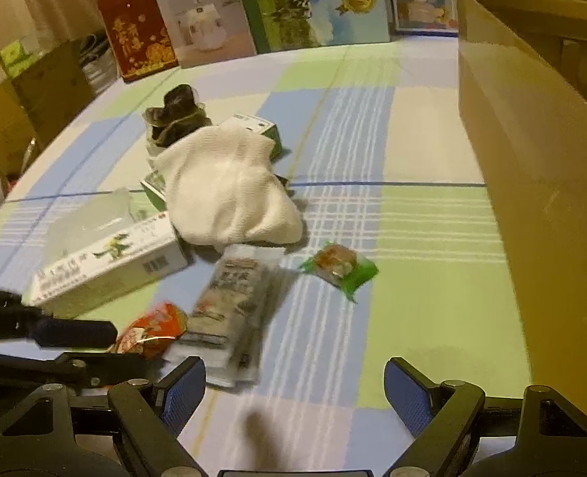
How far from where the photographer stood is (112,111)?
20.82 inches

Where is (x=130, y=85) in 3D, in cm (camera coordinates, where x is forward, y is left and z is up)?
(59.4, 27.8, 26.7)

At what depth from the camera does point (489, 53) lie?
195 mm

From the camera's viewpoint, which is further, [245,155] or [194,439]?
[245,155]

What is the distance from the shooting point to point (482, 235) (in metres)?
0.235

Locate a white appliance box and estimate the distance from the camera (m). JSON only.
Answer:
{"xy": [202, 10], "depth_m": 0.502}

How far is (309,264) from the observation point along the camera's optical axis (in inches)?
9.53

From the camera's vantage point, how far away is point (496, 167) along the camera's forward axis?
22.6cm

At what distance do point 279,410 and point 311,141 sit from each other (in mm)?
241

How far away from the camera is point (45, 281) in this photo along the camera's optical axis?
249 mm

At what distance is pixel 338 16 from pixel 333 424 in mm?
514

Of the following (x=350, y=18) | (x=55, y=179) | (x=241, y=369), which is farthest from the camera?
(x=350, y=18)

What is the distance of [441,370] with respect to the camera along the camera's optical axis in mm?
177

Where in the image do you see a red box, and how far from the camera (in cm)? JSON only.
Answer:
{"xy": [135, 30], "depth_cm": 54.0}

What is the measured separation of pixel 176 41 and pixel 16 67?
1.049 meters

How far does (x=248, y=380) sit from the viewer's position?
0.195 m

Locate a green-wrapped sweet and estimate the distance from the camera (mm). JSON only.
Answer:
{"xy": [340, 267], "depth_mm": 222}

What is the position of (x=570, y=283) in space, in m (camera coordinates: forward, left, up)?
(0.119, -0.104, -0.015)

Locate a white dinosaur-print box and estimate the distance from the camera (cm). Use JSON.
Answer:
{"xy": [114, 265], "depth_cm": 24.7}

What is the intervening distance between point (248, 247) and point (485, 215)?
0.530 ft

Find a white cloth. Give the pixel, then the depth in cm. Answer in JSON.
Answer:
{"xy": [228, 192], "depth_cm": 24.2}

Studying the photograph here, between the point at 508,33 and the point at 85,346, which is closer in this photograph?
the point at 508,33

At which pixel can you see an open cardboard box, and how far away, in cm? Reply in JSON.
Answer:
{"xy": [583, 202], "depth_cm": 10.6}
